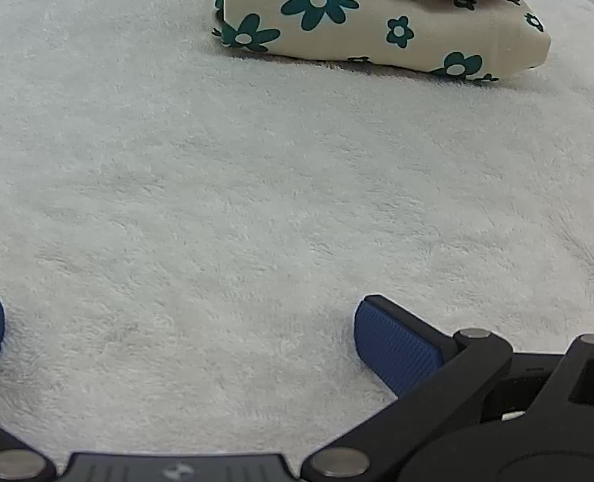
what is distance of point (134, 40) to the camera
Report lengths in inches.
approx. 10.7 in
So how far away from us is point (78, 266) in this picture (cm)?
approx. 16.1 cm
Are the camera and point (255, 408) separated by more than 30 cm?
no
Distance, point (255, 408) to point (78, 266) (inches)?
approx. 2.8 in
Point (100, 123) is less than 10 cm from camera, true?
no
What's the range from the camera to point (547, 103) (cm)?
approx. 28.3 cm
